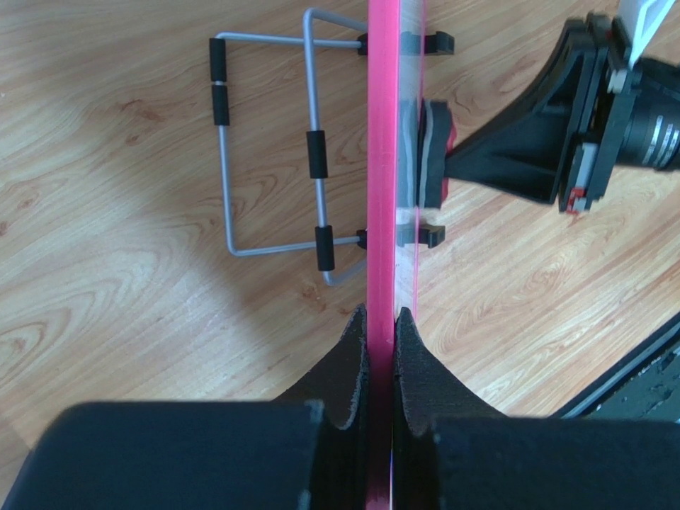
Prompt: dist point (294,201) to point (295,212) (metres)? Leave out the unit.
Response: 0.009

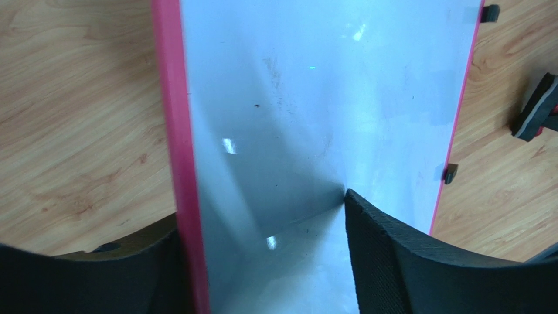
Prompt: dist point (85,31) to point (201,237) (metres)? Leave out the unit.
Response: 0.194

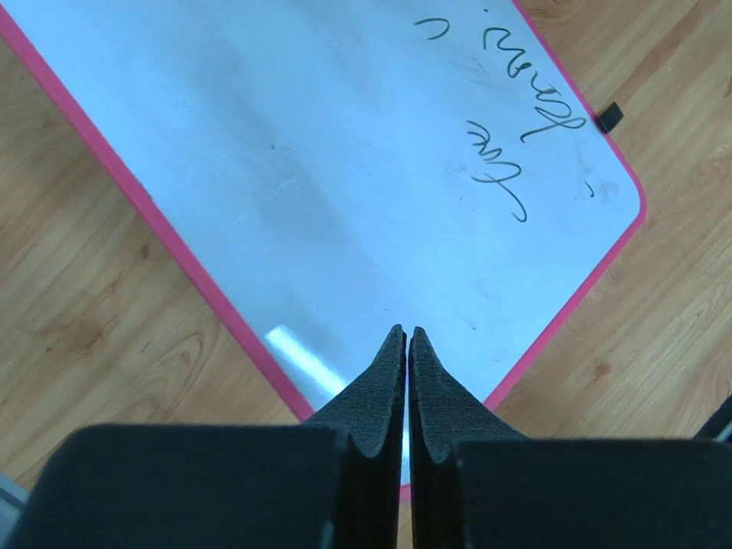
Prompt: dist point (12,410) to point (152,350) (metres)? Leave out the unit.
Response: 0.098

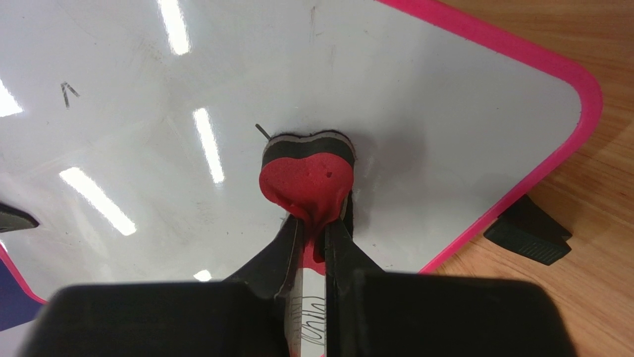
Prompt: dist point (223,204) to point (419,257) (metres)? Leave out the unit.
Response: 0.116

